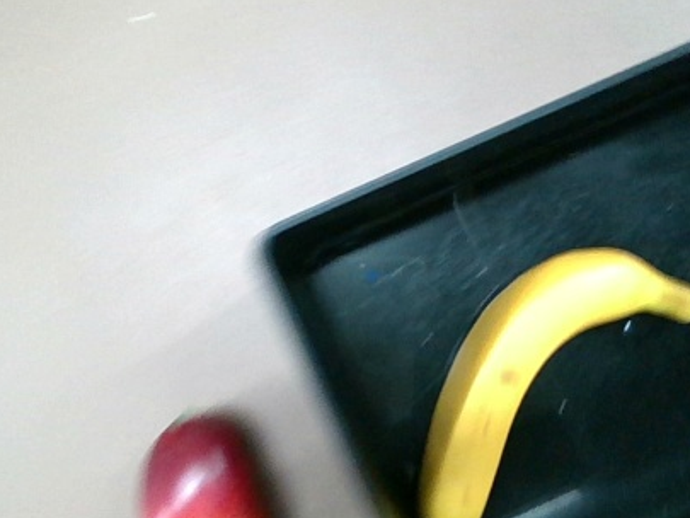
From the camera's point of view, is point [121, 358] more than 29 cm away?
Yes.
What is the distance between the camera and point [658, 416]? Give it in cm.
35.8 cm.
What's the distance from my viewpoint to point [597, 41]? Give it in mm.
362 mm.
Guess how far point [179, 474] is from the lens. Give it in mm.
315 mm.
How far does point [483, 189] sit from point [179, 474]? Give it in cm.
21.6 cm.
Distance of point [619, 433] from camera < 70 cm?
Yes.
